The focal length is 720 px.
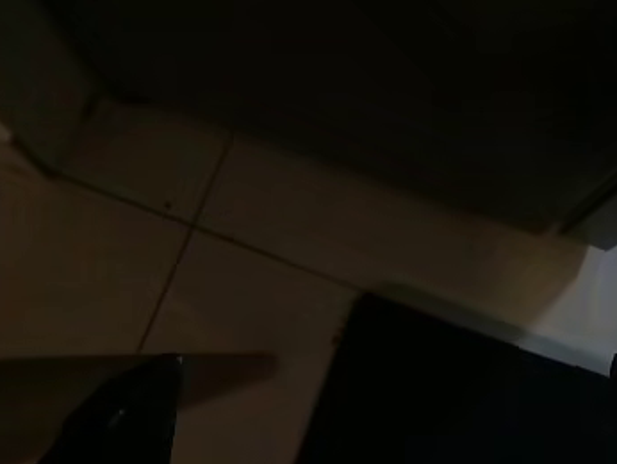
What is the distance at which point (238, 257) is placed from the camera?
725 mm

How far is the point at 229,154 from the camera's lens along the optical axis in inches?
30.00

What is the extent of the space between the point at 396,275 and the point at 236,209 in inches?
6.97

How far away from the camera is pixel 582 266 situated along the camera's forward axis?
682mm

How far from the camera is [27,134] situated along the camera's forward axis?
27.27 inches

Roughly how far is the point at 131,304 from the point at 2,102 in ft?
0.708

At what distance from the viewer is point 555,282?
681 millimetres

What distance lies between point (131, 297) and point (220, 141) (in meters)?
0.187

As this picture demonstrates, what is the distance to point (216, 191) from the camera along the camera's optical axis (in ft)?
2.451

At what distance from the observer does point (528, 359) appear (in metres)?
0.666

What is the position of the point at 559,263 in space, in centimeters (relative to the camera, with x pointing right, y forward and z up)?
(24.4, 68.5, -3.1)

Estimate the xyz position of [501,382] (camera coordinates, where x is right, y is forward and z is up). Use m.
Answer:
(0.183, 0.661, -0.143)

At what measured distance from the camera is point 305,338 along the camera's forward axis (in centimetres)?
69.4

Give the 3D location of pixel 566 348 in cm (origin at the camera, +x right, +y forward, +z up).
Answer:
(24.6, 66.4, -11.1)

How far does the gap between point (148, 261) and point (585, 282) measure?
0.432m

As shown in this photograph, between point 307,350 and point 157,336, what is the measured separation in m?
0.147

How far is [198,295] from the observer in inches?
28.09
